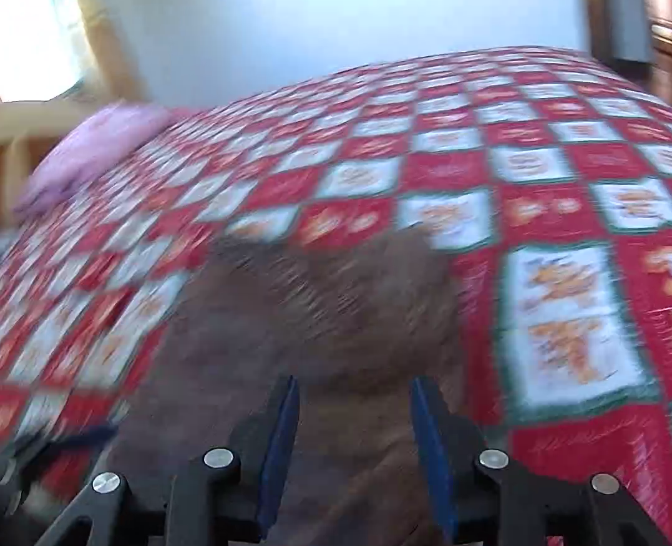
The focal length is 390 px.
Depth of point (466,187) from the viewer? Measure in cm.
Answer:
35.1cm
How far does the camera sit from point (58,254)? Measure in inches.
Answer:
23.1in
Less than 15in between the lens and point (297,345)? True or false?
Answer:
True
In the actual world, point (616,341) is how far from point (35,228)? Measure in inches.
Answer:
50.1in
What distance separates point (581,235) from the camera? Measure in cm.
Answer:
25.5cm
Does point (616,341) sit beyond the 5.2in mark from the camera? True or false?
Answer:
True
